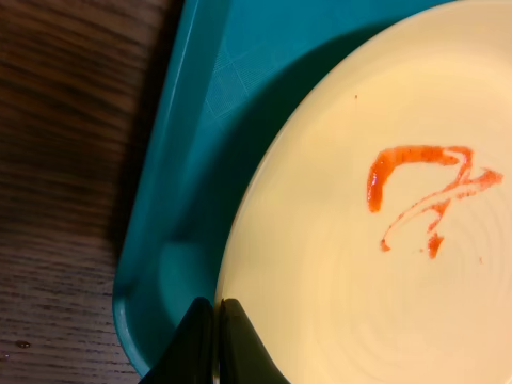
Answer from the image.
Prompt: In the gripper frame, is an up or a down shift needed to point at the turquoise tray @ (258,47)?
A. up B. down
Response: A

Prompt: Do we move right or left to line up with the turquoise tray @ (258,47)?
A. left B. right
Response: B

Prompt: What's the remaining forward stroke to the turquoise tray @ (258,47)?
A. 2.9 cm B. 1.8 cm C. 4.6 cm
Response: C

